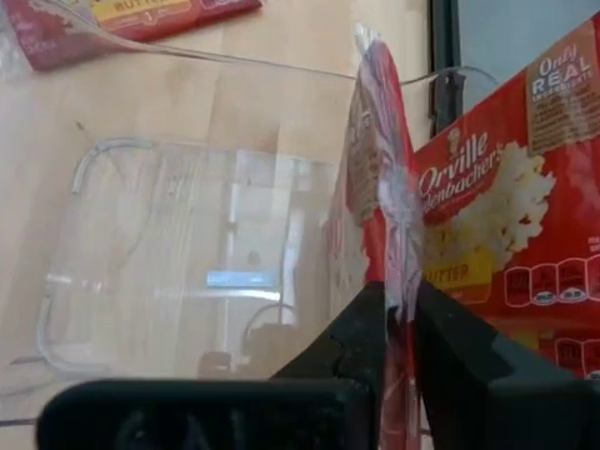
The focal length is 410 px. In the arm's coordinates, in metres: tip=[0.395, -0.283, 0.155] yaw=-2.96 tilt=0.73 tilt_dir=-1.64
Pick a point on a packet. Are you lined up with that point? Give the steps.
Packet: at (374, 224)
Going straight down, the gripper lands at: (318, 338)
Error right in the image ≈ -0.007 m, ignoring height (the point only appears right of the landing spot because of the viewpoint)
Error up in the image ≈ 0.019 m
Image right, in the arm's axes = (cos(yaw), sin(yaw)) = (cos(-2.96), sin(-2.96)) = (-0.984, -0.181)
Image up, in the arm's axes = (-sin(yaw), cos(yaw)) = (0.181, -0.984)
Move = error right · image right + error up · image up = -0.007 · (-0.984, -0.181) + 0.019 · (0.181, -0.984) = (0.010, -0.017) m
Goal = tip + move = (0.395, -0.283) + (0.010, -0.017) = (0.405, -0.300) m
Distance to move = √(0.010² + (-0.017)²) = 0.01972 m
Lined up (within 0.02 m)? 0.01972 < 0.02, so yes
